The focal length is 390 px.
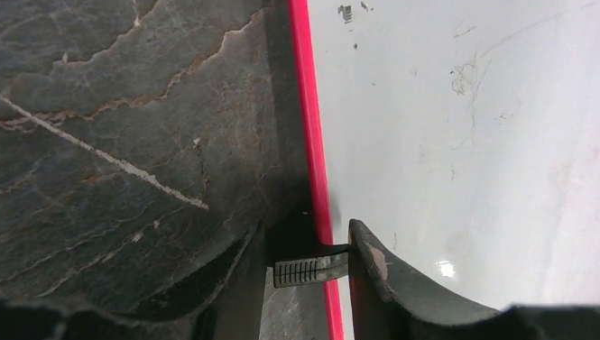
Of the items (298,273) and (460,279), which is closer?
(298,273)

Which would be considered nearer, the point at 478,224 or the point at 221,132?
the point at 221,132

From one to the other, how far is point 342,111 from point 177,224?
6.6 cm

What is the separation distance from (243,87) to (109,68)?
0.164 ft

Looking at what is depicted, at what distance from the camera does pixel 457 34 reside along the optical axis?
13.6cm

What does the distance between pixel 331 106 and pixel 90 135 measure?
0.073m

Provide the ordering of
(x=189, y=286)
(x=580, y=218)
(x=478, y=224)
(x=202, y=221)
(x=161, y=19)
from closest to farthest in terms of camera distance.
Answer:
(x=189, y=286), (x=161, y=19), (x=202, y=221), (x=478, y=224), (x=580, y=218)

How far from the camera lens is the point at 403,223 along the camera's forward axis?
158 millimetres

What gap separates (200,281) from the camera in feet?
0.290

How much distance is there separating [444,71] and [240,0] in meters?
0.076

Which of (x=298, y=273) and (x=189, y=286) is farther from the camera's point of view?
(x=298, y=273)

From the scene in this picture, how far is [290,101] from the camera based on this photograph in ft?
0.547

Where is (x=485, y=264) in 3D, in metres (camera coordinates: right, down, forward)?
(0.088, 0.045, 0.181)

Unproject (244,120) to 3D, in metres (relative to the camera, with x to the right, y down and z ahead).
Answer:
(-0.020, -0.018, 0.146)

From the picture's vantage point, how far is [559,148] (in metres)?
0.171

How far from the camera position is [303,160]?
0.181m

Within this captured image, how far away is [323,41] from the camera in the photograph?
12.5 cm

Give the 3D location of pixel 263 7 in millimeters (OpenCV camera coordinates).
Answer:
(-13, -60, 146)

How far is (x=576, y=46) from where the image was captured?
15.6 centimetres

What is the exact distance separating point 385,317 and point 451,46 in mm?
103

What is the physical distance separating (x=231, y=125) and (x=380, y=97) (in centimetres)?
5.3

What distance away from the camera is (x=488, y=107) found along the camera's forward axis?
151 mm

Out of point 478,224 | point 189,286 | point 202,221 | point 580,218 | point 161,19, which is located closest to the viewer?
point 189,286
